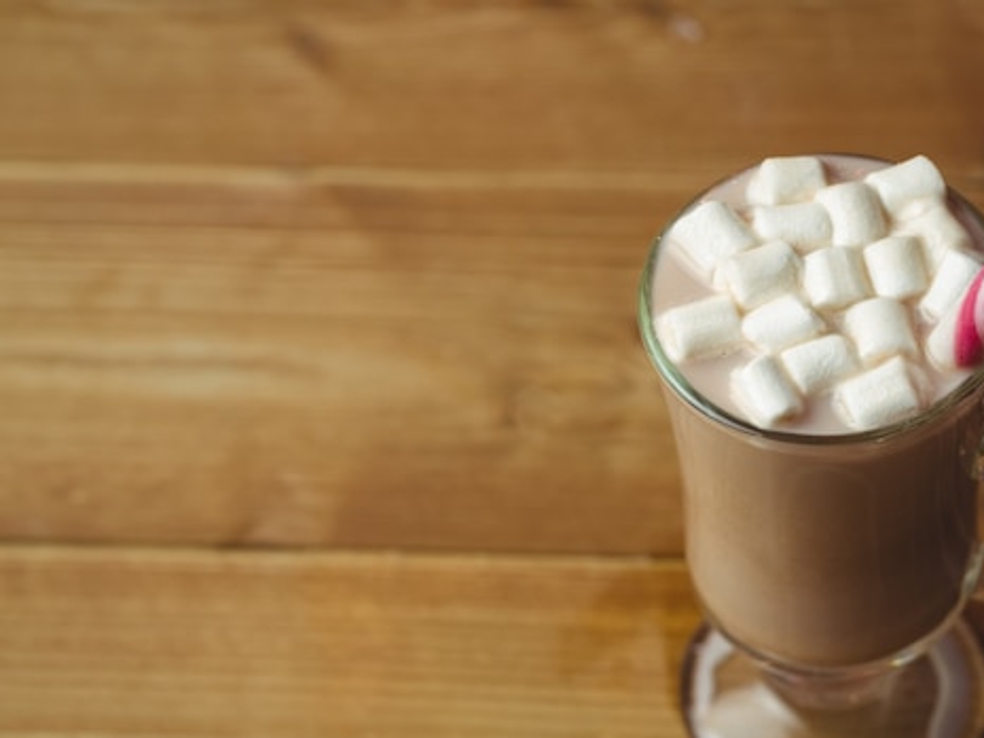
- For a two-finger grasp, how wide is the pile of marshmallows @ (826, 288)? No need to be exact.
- Somewhere near 7 cm.
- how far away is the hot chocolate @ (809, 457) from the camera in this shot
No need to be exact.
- It's about 53 cm away.
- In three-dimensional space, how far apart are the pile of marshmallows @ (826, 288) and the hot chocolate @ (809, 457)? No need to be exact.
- About 4 cm apart.
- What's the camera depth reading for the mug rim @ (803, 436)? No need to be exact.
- Around 52 cm.
